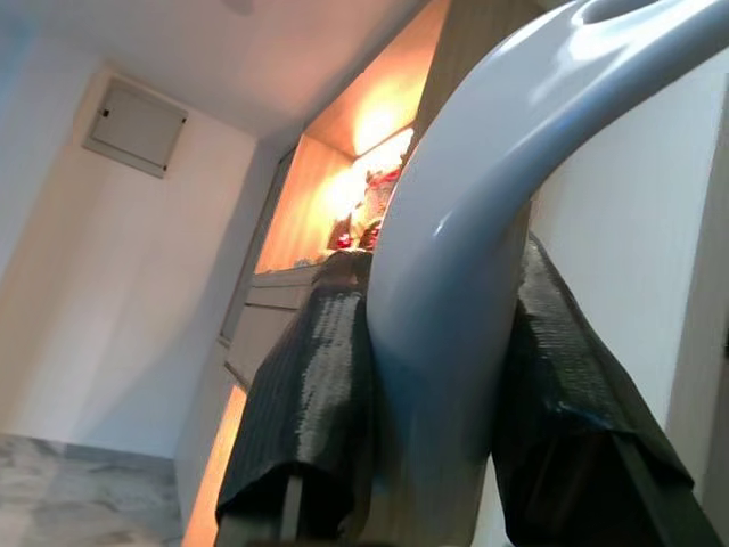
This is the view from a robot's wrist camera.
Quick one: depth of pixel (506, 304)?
6 cm

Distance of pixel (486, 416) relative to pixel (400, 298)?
2 cm

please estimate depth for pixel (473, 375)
6 cm

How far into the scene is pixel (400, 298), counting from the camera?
6 cm

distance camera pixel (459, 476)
7 cm

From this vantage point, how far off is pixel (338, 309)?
7 cm

